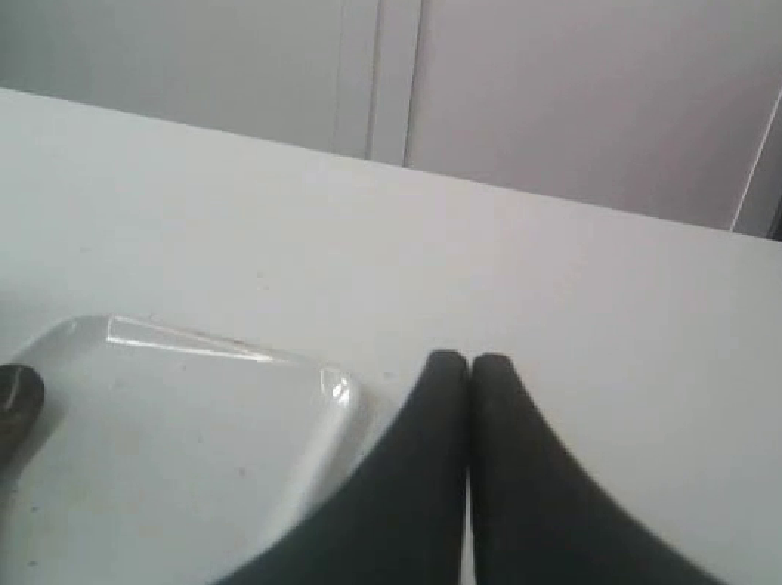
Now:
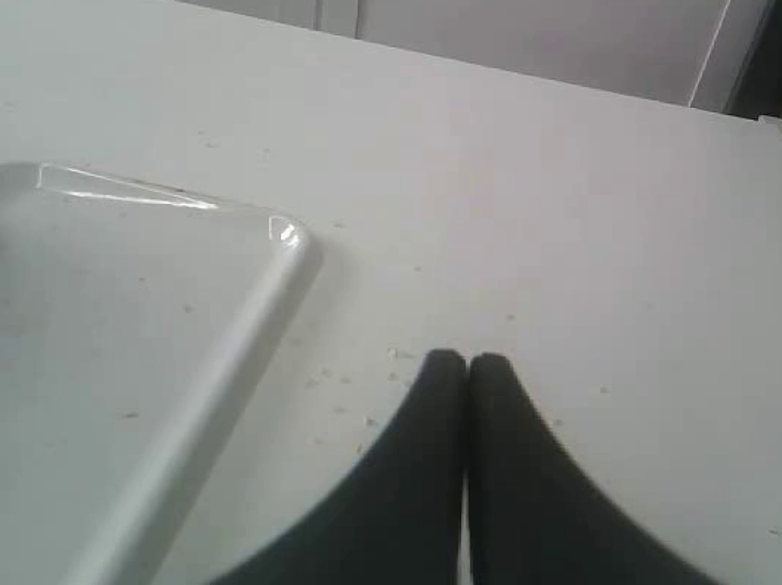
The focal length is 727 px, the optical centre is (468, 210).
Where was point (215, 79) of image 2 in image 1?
[272, 216]
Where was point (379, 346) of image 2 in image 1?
hidden
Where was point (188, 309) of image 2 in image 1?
[242, 472]
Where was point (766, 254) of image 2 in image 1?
out of view
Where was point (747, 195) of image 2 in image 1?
out of view
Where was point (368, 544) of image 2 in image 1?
on the gripper
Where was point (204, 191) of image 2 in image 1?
[262, 343]
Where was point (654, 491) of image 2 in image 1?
out of view
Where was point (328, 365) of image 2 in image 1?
hidden
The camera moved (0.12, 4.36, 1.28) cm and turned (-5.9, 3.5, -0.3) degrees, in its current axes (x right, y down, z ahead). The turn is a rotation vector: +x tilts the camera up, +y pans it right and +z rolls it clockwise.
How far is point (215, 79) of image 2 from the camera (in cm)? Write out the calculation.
Match in image 1: (272, 216)
Lens distortion: small
Corrected for the turn = (272, 216) rotated by (5.9, -3.5, 0.3) degrees = (223, 139)
Parallax in y = 139 - 79 = 60 px
Pixels from centre = 139 - 210 = -71 px
Depth = (focal length * move down - pixels from centre * move ahead) / parallax = (727 * 4.36 - (-71) * 1.28) / 60 = (3169.72 - (-90.88)) / 60 = 3260.6 / 60 = 54.3 cm
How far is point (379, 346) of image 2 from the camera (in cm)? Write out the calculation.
Match in image 1: hidden, so can't triangulate
Estimated depth: about 35.0 cm
